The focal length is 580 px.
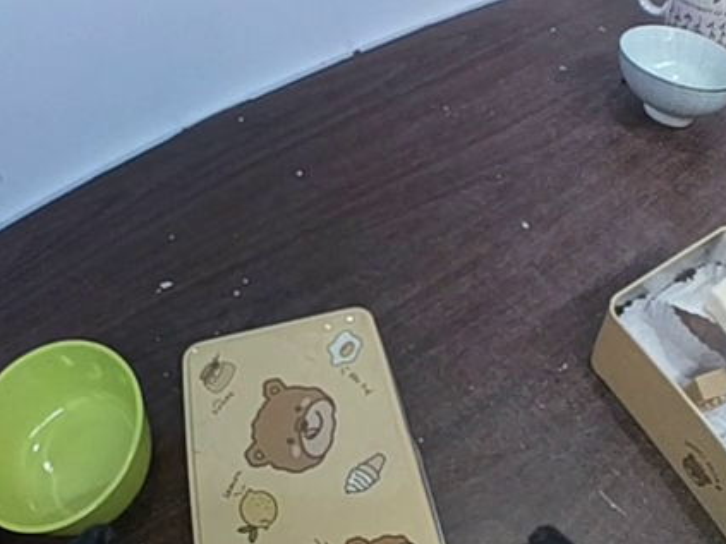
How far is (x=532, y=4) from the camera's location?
0.62 m

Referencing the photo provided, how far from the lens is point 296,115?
20.13 inches

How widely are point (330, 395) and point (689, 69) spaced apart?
1.396 feet

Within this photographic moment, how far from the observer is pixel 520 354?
12.70 inches

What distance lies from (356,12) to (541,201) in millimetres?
312

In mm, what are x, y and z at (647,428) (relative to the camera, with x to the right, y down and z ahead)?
(152, 82, 275)

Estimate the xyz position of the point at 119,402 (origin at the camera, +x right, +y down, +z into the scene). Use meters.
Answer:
(-0.136, 0.074, 0.299)

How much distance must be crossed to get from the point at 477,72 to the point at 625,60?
0.15 meters

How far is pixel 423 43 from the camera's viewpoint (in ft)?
1.90

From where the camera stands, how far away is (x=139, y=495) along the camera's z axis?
0.29 m

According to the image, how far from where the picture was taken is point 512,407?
30.1 cm

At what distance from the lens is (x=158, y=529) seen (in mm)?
272

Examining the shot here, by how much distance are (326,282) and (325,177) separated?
10.8 cm

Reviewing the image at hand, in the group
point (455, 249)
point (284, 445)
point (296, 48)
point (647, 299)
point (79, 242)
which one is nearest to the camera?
point (284, 445)

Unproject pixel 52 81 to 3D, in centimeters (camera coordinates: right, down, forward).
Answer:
(-26.9, -16.7, 43.4)

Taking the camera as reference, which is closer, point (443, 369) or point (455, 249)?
point (443, 369)

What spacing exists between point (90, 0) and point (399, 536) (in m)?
0.46

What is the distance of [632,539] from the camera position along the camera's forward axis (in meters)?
0.24

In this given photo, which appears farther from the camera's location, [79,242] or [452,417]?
[79,242]

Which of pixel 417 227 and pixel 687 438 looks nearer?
pixel 687 438

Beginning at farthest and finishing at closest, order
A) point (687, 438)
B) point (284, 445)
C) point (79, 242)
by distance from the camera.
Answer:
point (79, 242), point (284, 445), point (687, 438)

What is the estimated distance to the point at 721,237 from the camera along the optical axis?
30.2 centimetres

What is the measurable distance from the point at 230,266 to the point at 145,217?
105mm
